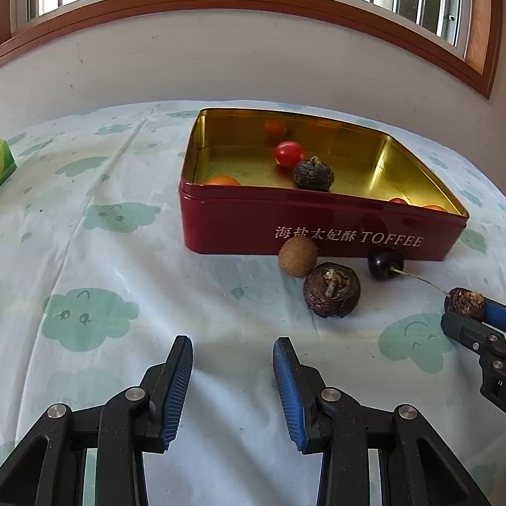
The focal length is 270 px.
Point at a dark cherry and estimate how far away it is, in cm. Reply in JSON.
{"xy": [384, 262], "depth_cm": 15.8}
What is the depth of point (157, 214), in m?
0.203
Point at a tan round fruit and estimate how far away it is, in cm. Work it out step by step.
Position in the image: (298, 256)
Edges: (285, 272), (312, 239)
Span in the image = √((312 - 285)² + (272 - 239)²) = 43 px
Physical span ≈ 2.6 cm
Depth = focal length × physical span / span in the image = 270 × 2.6 / 43 = 16.3 cm
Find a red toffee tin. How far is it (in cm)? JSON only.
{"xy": [317, 226], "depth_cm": 16.1}
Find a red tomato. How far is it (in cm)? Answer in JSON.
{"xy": [289, 153], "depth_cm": 24.5}
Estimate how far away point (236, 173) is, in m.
0.247
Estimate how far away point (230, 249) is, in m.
0.176
